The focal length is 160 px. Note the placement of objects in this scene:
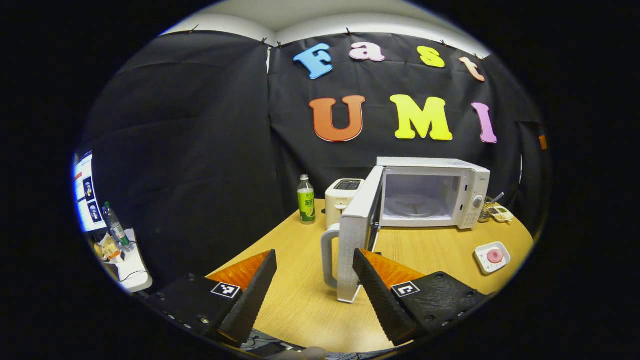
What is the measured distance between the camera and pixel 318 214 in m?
0.62

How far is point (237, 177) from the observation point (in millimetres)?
684

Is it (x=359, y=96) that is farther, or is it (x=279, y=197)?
(x=279, y=197)

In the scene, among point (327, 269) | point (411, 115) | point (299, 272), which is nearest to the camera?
point (327, 269)

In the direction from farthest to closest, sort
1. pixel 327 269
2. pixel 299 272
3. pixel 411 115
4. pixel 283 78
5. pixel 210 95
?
pixel 283 78
pixel 411 115
pixel 210 95
pixel 299 272
pixel 327 269

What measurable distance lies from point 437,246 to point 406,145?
0.55 m

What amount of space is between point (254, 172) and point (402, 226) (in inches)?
27.53

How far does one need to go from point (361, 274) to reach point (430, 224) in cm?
44.6

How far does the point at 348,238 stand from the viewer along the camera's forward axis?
0.16 metres

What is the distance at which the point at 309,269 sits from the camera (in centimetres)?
32.2

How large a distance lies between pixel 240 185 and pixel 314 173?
378 millimetres

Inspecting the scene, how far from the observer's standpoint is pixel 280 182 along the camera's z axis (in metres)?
0.88

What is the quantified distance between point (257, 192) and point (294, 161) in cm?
27.7

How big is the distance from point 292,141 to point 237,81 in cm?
50.1

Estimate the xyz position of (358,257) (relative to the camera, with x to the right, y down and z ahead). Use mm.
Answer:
(37, 79, 129)

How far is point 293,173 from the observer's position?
880mm

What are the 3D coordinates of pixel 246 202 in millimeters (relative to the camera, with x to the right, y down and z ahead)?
(-358, 113, 730)

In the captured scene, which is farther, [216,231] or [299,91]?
[299,91]

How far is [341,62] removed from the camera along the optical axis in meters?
0.66

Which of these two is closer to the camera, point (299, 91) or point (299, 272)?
point (299, 272)

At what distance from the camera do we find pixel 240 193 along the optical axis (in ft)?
2.31

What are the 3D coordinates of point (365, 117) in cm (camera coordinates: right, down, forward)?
(23.3, -37.0, 71.2)

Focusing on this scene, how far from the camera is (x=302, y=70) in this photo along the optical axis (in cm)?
72.7
